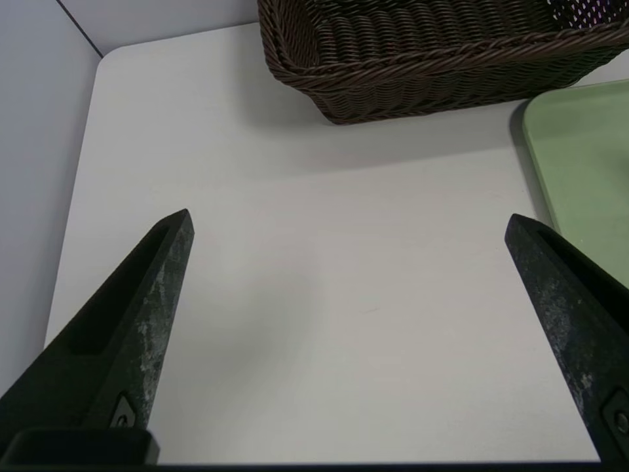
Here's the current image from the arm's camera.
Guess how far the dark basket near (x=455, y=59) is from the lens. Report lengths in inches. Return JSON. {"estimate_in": 11.4}
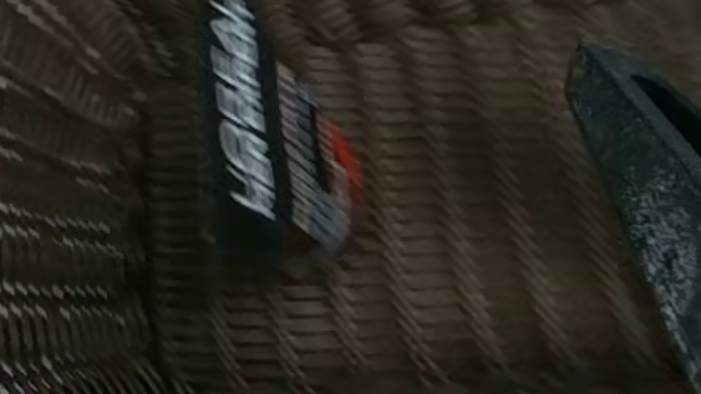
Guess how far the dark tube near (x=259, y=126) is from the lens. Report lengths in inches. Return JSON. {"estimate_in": 8.2}
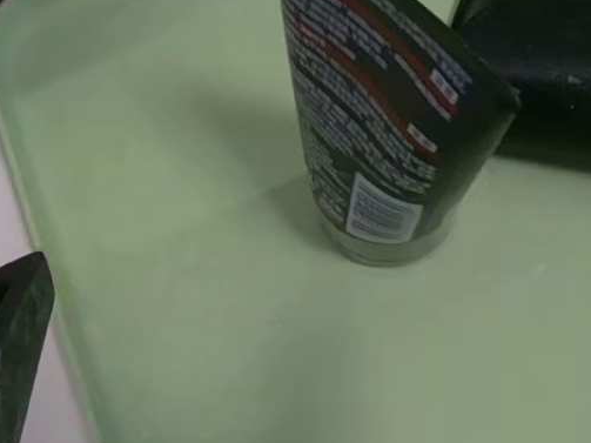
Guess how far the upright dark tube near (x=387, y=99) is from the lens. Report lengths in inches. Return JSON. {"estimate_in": 6.9}
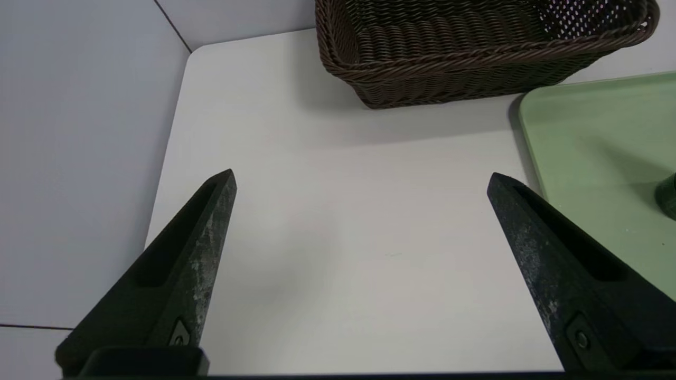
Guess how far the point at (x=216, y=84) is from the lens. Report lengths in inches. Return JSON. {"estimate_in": 18.9}
